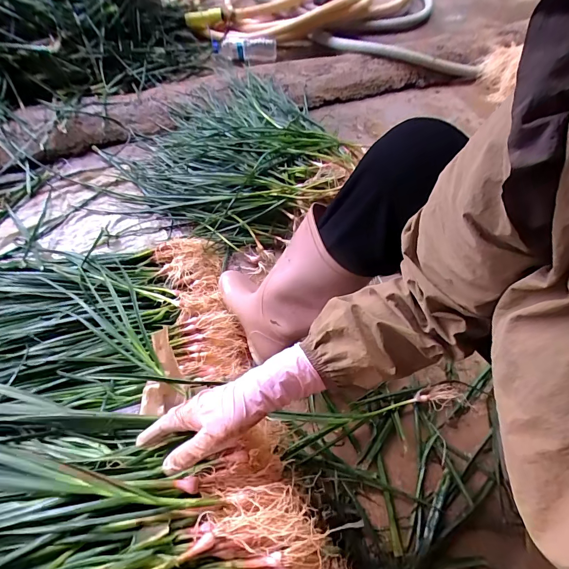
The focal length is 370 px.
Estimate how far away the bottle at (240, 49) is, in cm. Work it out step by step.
Opposite edges: (213, 50), (276, 50)
Actual size ≈ 20.4 cm
Size in pixels = 276 − 213 = 63 px
Depth = focal length × actual size / size in pixels = 370 × 20.4 / 63 = 119.8 cm
